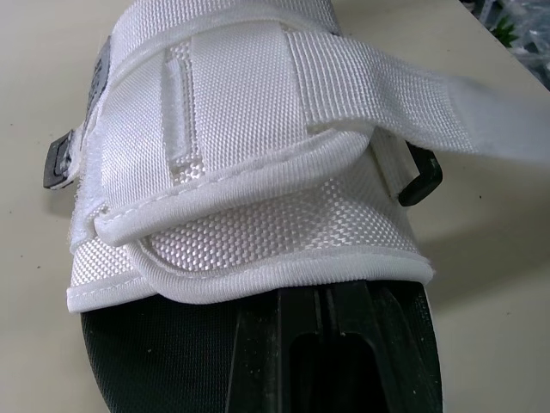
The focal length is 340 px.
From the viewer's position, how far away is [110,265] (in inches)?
3.40

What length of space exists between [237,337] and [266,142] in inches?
1.46

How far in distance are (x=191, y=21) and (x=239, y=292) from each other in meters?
0.065

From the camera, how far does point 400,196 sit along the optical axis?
3.90 inches

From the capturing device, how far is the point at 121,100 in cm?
8.7

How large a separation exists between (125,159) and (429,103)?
0.078m

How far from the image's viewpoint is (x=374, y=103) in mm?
69

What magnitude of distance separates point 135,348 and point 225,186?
60 millimetres

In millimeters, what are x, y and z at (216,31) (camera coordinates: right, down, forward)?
(-14, -41, 80)

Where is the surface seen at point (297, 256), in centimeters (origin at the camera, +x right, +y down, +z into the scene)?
(0.4, 1.0, 6.4)

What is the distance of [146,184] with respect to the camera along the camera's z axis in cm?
7.2

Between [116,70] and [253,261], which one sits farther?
[116,70]

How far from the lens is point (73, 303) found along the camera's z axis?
0.090m

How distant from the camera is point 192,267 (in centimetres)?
6.8

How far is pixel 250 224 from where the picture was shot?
0.223 feet

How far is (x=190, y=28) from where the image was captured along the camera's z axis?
8.1 cm

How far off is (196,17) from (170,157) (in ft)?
0.123

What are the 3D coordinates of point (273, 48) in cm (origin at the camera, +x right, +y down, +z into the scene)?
(-0.1, -3.4, 7.5)
